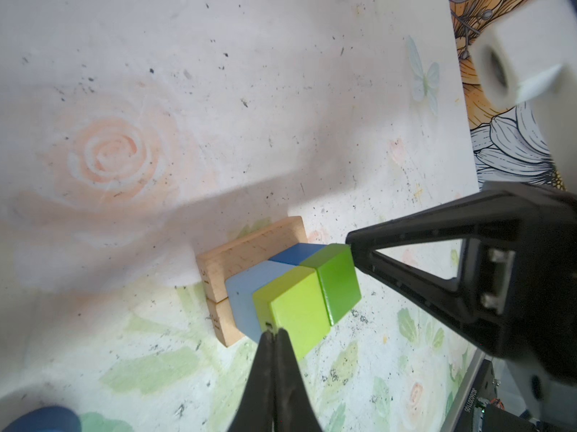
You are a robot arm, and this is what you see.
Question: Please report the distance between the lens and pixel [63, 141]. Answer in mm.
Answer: 104 millimeters.

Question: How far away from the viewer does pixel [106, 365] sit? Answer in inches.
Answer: 4.4 inches.

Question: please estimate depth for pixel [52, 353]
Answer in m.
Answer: 0.101 meters.

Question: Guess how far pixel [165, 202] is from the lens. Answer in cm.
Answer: 13.1 centimeters.

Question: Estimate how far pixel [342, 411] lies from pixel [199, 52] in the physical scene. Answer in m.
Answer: 0.281 meters.

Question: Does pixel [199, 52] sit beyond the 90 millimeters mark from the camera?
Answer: Yes.

